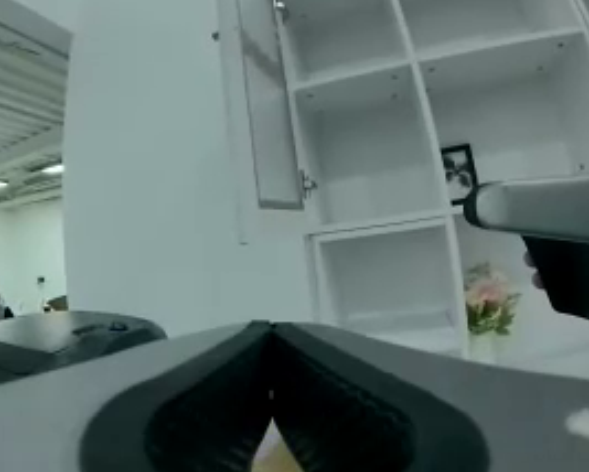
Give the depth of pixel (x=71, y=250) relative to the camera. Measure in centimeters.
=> 124.6 centimeters.
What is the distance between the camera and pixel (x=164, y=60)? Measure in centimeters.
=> 106.0 centimeters.
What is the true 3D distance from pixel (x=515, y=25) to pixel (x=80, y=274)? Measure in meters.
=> 1.756 meters.
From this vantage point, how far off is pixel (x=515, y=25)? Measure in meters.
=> 0.731 meters.
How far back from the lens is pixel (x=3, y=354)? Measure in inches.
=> 22.3 inches.
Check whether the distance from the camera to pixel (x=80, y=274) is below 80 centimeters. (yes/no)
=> No.
